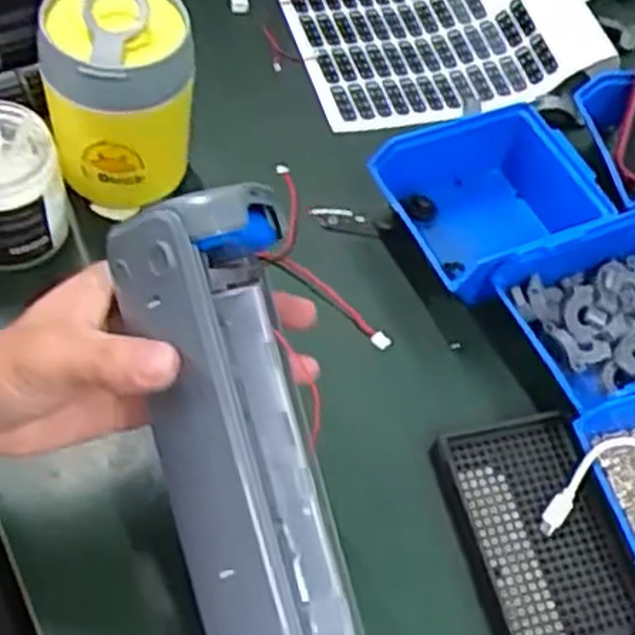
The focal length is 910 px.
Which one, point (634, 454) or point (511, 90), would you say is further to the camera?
point (511, 90)

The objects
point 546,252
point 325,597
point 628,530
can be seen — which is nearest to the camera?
point 325,597

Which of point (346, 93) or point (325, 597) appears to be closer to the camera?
point (325, 597)

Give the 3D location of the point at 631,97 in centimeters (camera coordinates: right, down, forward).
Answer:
(24.4, -17.1, 70.0)

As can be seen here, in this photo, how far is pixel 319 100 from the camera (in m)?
0.75

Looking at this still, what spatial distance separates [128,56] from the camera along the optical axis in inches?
21.29

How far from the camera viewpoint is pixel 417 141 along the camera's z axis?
646mm

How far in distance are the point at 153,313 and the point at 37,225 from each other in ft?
0.73

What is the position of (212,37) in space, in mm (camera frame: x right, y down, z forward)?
(-89, -240, 783)

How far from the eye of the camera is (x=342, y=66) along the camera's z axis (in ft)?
2.54

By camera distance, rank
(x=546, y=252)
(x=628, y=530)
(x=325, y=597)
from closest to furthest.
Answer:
1. (x=325, y=597)
2. (x=628, y=530)
3. (x=546, y=252)

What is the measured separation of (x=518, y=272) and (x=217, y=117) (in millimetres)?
299

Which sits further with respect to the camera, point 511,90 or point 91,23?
point 511,90

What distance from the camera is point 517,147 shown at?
675 millimetres

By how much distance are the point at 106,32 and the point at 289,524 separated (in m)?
0.33

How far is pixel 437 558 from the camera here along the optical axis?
54.3cm

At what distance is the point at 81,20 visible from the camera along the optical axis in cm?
55.1

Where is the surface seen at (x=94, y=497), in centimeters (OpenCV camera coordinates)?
(-13.1, 10.6, 54.3)

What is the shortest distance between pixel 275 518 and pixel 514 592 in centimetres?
19.8

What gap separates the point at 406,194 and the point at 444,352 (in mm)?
127

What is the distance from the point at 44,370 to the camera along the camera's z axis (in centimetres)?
39.2

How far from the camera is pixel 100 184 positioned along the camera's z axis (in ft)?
2.04

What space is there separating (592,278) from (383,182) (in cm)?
16.0
